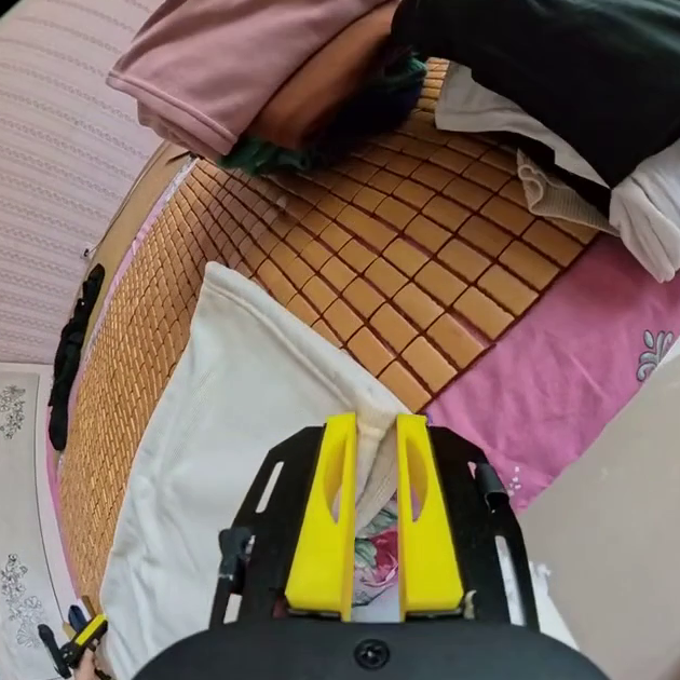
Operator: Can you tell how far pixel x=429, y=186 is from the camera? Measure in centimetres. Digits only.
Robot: 21.6
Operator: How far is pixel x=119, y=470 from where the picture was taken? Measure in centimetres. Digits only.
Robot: 41.0
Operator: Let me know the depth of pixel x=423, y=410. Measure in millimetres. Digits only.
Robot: 169
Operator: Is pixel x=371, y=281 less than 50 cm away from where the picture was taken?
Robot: yes
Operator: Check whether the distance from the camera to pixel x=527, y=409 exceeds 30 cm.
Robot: no
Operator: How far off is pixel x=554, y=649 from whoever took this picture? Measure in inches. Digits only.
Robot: 1.0
